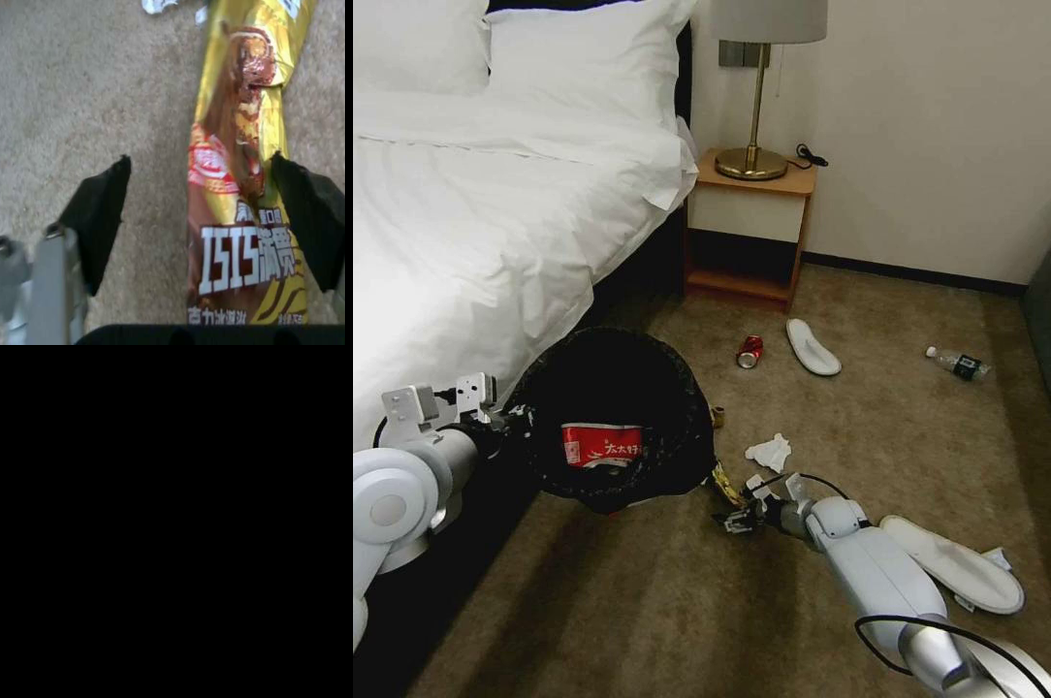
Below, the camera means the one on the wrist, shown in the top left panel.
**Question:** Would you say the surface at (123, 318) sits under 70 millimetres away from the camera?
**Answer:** nope

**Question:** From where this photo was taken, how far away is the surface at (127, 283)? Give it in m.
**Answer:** 0.137 metres

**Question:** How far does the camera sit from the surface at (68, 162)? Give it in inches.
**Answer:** 6.7 inches

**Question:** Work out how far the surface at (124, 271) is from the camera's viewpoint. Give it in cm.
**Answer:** 13.9 centimetres

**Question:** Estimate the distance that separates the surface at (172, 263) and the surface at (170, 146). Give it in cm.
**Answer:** 5.7 centimetres

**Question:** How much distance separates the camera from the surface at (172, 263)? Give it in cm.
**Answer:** 13.4 centimetres

